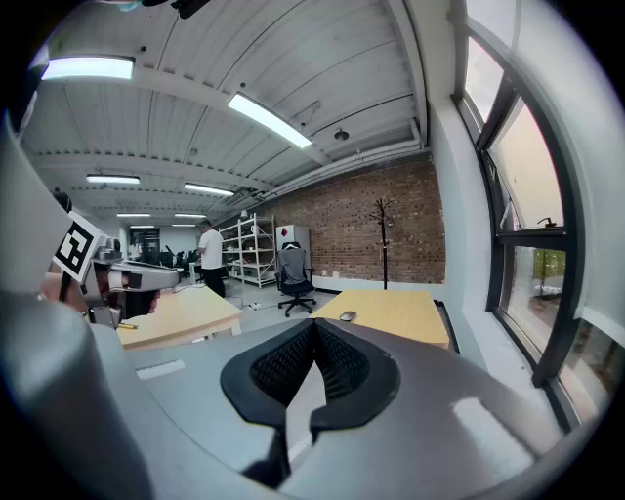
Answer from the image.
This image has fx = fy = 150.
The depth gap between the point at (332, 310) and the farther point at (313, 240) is 2.6 m.
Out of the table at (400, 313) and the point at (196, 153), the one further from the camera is the point at (196, 153).
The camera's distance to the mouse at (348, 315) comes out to 0.6 m.
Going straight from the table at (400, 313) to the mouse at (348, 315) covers 0.3 m.
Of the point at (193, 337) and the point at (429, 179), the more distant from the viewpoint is the point at (429, 179).
